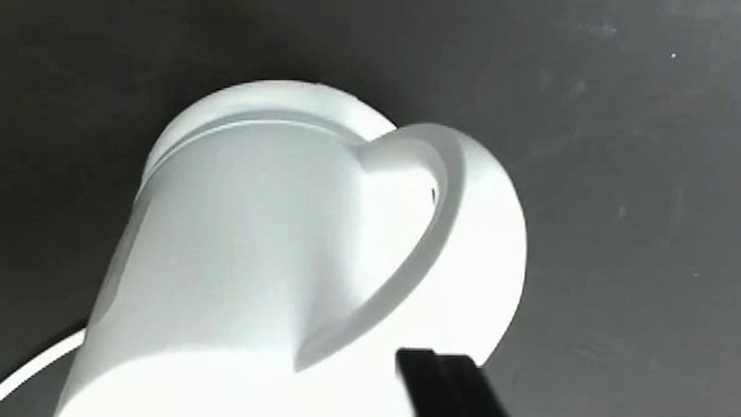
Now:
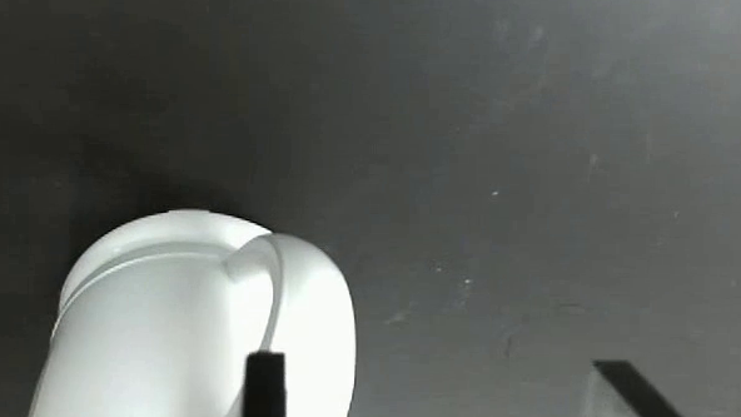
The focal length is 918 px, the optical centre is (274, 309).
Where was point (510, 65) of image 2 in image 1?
[549, 114]
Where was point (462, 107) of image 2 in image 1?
[497, 147]
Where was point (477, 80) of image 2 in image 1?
[515, 124]
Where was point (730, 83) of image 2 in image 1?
out of view
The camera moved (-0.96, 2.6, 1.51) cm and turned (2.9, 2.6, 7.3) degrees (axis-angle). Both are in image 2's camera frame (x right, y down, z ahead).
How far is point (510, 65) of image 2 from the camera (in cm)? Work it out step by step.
Same point in image 1: (549, 114)
Lens distortion: small
Without the rotation = (549, 114) rotated by (-2.9, -2.6, -7.3) degrees = (478, 134)
Disparity in y = 134 − 65 = 69 px
Pixels from centre = 134 − 309 = -175 px
Depth = (focal length × move down − pixels from centre × move ahead) / disparity = (918 × 2.6 − (-175) × 1.51) / 69 = (2386.8 − (-264.25)) / 69 = 2651.05 / 69 = 38.4 cm
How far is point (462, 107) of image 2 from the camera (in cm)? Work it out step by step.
Same point in image 1: (497, 147)
Lens distortion: small
Without the rotation = (497, 147) rotated by (-2.9, -2.6, -7.3) degrees = (433, 172)
Disparity in y = 172 − 107 = 65 px
Pixels from centre = 172 − 309 = -137 px
Depth = (focal length × move down − pixels from centre × move ahead) / disparity = (918 × 2.6 − (-137) × 1.51) / 65 = (2386.8 − (-206.87)) / 65 = 2593.67 / 65 = 39.9 cm
